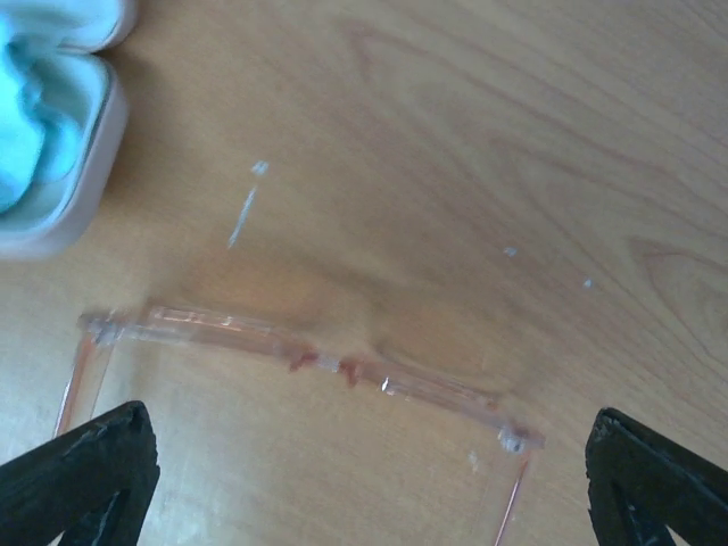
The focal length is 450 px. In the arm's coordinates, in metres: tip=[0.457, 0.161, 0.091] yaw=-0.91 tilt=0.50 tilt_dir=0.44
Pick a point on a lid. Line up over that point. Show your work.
Lid: at (94, 25)
Spot straight below the gripper: (348, 356)
Gap right in the image ≈ -0.085 m
Gap up in the image ≈ 0.117 m
Image right, in the arm's axes = (cos(yaw), sin(yaw)) = (cos(-0.91), sin(-0.91)) = (0.614, -0.790)
Image up, in the arm's axes = (-sin(yaw), cos(yaw)) = (0.790, 0.614)
Move = gap right × image right + gap up × image up = -0.085 × (0.614, -0.790) + 0.117 × (0.790, 0.614) = (0.040, 0.139) m
New position = tip + move = (0.457, 0.161) + (0.040, 0.139) = (0.497, 0.300) m
Length of the move = √(0.040² + 0.139²) = 0.145 m
Lined up already (within 0.02 m)? 0.145 ≥ 0.02, so no
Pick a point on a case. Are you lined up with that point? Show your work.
Case: at (54, 213)
Spot straight below the gripper: (348, 356)
Gap right in the image ≈ -0.086 m
Gap up in the image ≈ 0.050 m
Image right, in the arm's axes = (cos(yaw), sin(yaw)) = (cos(-0.91), sin(-0.91)) = (0.614, -0.790)
Image up, in the arm's axes = (-sin(yaw), cos(yaw)) = (0.790, 0.614)
Move = gap right × image right + gap up × image up = -0.086 × (0.614, -0.790) + 0.050 × (0.790, 0.614) = (-0.013, 0.099) m
New position = tip + move = (0.457, 0.161) + (-0.013, 0.099) = (0.444, 0.260) m
Length of the move = √((-0.013)² + 0.099²) = 0.100 m
Lined up (within 0.02 m)? 0.100 ≥ 0.02, so no
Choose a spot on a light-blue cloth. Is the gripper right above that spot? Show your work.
Light-blue cloth: at (39, 135)
Spot straight below the gripper: (348, 356)
Gap right in the image ≈ -0.099 m
Gap up in the image ≈ 0.077 m
Image right, in the arm's axes = (cos(yaw), sin(yaw)) = (cos(-0.91), sin(-0.91)) = (0.614, -0.790)
Image up, in the arm's axes = (-sin(yaw), cos(yaw)) = (0.790, 0.614)
Move = gap right × image right + gap up × image up = -0.099 × (0.614, -0.790) + 0.077 × (0.790, 0.614) = (0.000, 0.125) m
New position = tip + move = (0.457, 0.161) + (0.000, 0.125) = (0.457, 0.286) m
Length of the move = √(0.000² + 0.125²) = 0.125 m
Lined up (within 0.02 m)? 0.125 ≥ 0.02, so no
